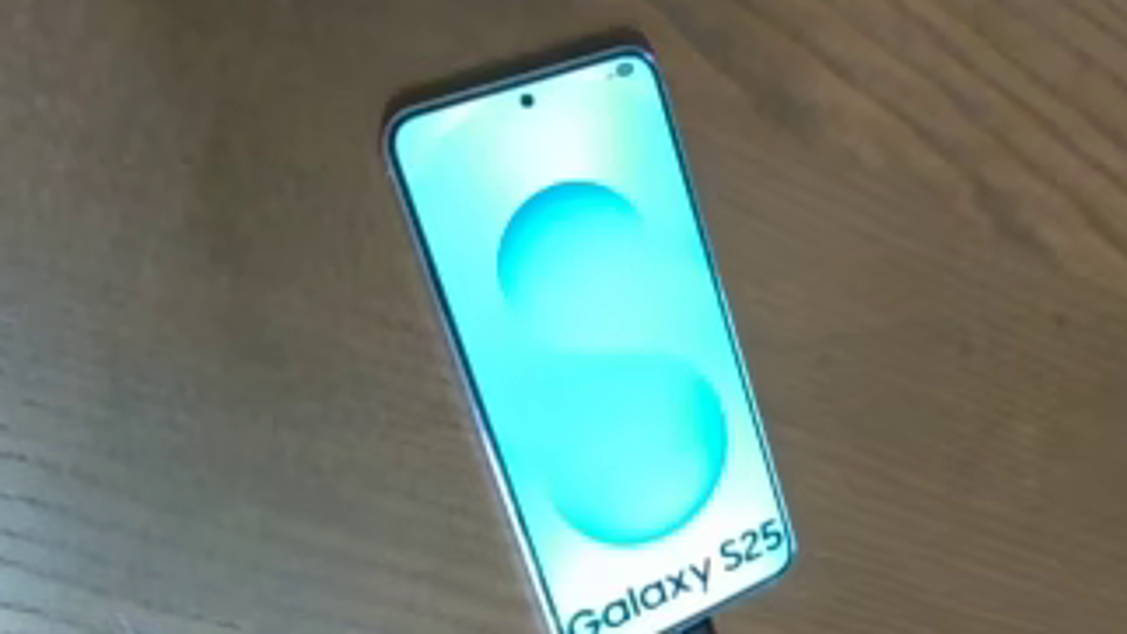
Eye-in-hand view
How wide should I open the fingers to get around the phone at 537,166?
roughly 6.8 centimetres

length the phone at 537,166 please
I'd put the phone at 537,166 at 14.6 centimetres.

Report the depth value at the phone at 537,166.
Looks like 26.8 centimetres.

